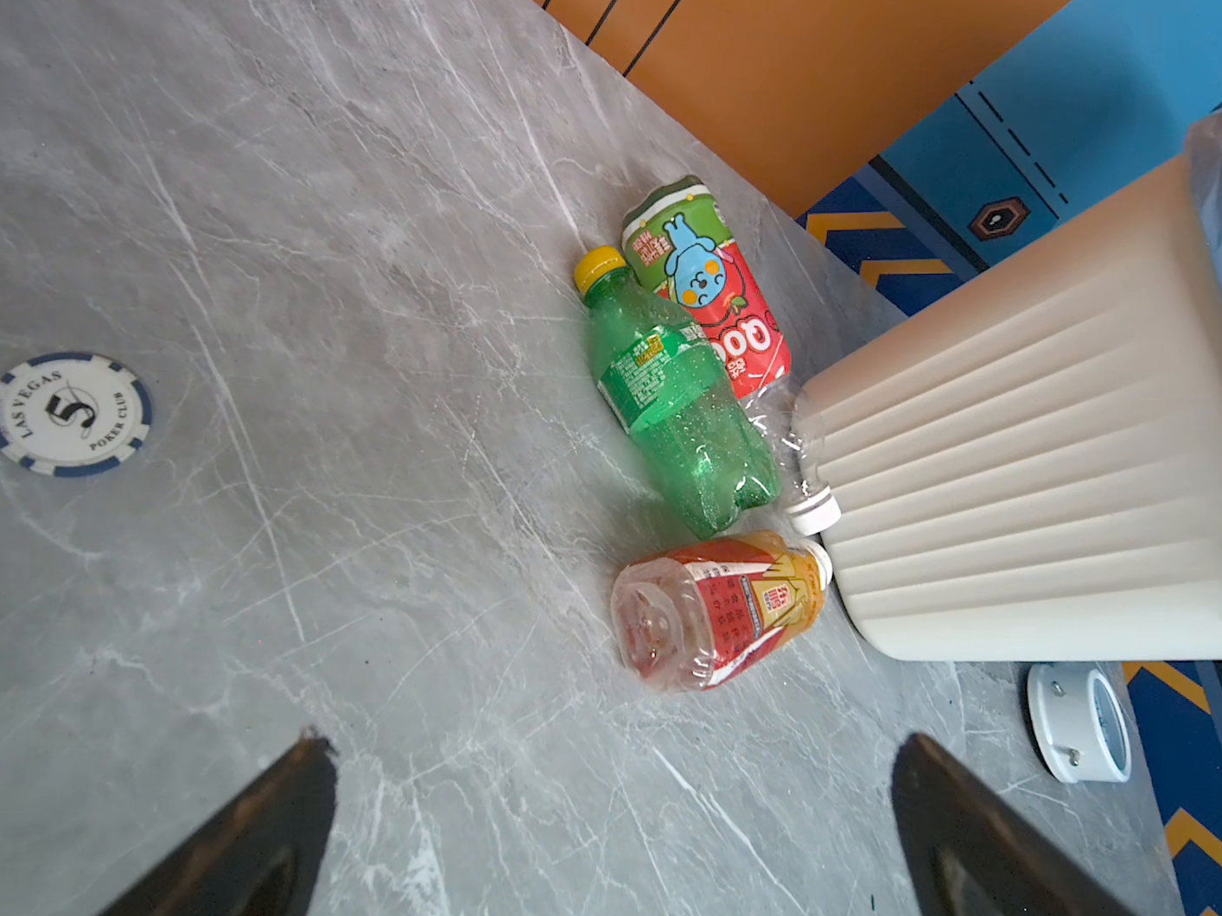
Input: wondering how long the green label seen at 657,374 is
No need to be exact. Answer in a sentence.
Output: The estimated length of the green label seen at 657,374 is 0.06 m.
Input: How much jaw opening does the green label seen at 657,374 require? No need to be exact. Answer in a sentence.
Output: Side to side, the width of the green label seen at 657,374 is about 0.04 m.
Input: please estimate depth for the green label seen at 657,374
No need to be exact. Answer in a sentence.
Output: The green label seen at 657,374 has a depth from the camera of 0.29 m.
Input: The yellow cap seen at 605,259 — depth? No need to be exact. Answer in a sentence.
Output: The distance between the lens and the yellow cap seen at 605,259 is 0.32 m.
